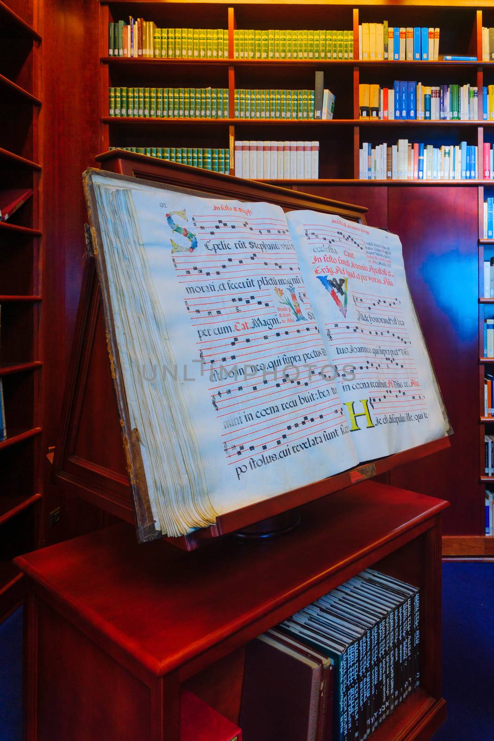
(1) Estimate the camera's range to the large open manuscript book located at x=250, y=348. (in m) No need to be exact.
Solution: about 1.26 metres
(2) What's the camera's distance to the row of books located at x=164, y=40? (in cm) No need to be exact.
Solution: about 361 centimetres
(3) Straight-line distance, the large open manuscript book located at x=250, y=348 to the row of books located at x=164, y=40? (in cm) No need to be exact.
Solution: about 304 centimetres
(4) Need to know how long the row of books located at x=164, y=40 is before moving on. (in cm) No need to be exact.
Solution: about 69 centimetres
